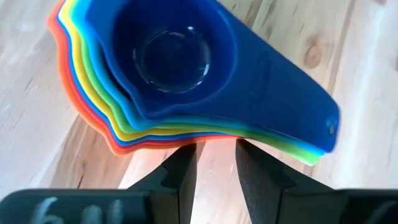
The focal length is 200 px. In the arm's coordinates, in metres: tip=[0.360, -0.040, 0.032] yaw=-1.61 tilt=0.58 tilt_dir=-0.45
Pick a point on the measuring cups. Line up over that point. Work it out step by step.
Measuring cups: at (174, 68)
Going straight down, the gripper lands at: (199, 149)
Offset right in the picture ~ -0.025 m
Offset up in the picture ~ 0.046 m
Picture right, in the arm's axes = (cos(yaw), sin(yaw)) = (cos(-1.61), sin(-1.61)) = (-0.039, -0.999)
Picture up, in the arm's axes = (-sin(yaw), cos(yaw)) = (0.999, -0.039)
Move = offset right * picture right + offset up * picture up = -0.025 * (-0.039, -0.999) + 0.046 * (0.999, -0.039) = (0.047, 0.023) m
New position = tip + move = (0.360, -0.040) + (0.047, 0.023) = (0.407, -0.017) m
Length of the move = sqrt(0.047**2 + 0.023**2) = 0.052 m
Lined up to begin with (within 0.02 m)? 0.052 >= 0.02, so no
